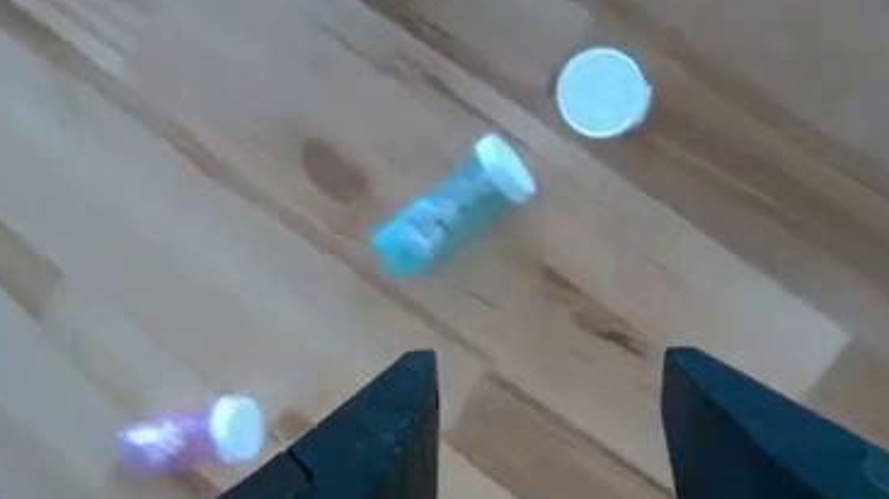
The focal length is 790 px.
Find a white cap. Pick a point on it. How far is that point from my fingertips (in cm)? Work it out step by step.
Where the fingertips would meet: pixel (565, 380), depth: about 10.9 cm
White cap: pixel (604, 90), depth: about 23.5 cm
Ahead = object depth - fingertip depth = 23.5 - 10.9 = 12.6 cm
Right of the fingertips: about 2.4 cm
Down from the fingertips: about -6.5 cm
Straight-line distance = sqrt(ahead^2 + right^2 + down^2) = sqrt(12.6^2 + 2.4^2 + (-6.5)^2) = 14.4 cm
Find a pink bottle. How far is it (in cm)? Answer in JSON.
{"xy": [173, 442], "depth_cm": 35.6}
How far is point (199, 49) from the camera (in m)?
0.340
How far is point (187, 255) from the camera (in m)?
0.353
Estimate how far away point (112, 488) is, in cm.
37.8
